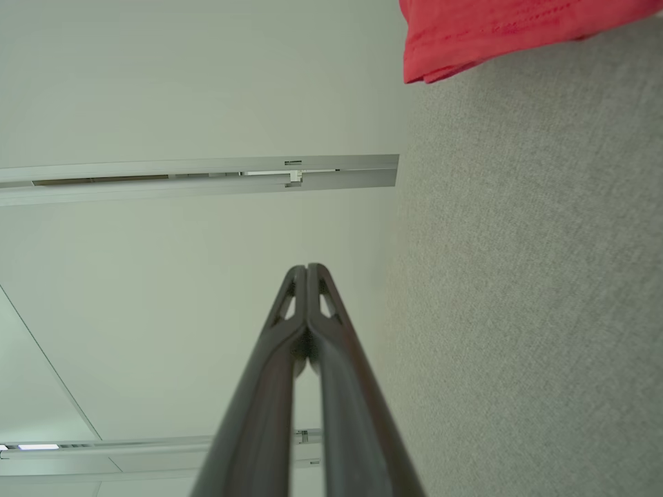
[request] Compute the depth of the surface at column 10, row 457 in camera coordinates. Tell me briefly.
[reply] The range from the camera to the surface at column 10, row 457 is 121.5 cm.
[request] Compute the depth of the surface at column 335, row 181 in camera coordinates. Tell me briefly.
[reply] The range from the camera to the surface at column 335, row 181 is 75.0 cm.
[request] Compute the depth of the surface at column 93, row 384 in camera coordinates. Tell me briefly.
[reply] The range from the camera to the surface at column 93, row 384 is 100.7 cm.
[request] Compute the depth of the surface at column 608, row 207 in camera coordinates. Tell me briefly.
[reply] The range from the camera to the surface at column 608, row 207 is 14.6 cm.
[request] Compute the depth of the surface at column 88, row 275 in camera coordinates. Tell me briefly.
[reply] The range from the camera to the surface at column 88, row 275 is 79.0 cm.
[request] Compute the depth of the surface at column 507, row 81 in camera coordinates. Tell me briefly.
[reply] The range from the camera to the surface at column 507, row 81 is 20.3 cm.
